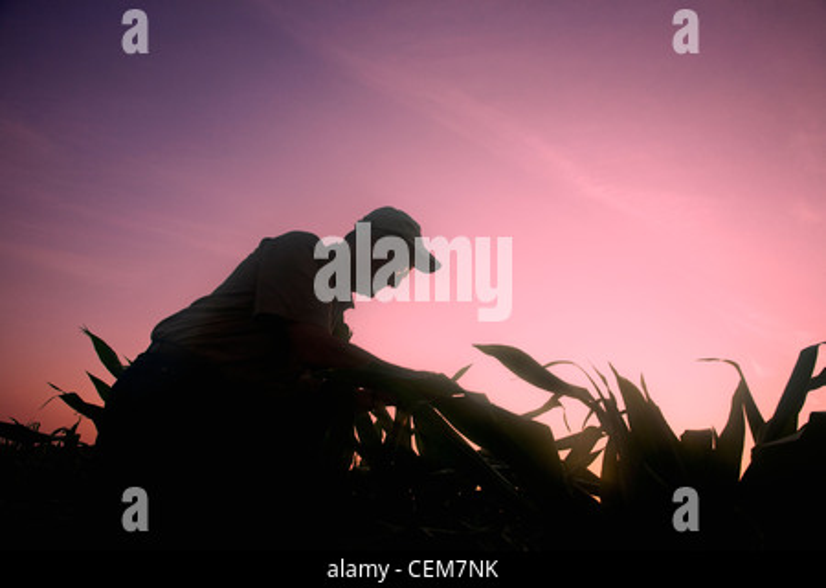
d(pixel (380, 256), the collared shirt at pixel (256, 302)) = 0.59 m
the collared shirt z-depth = 1.55 m
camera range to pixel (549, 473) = 0.87 m
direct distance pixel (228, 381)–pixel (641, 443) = 0.99 m
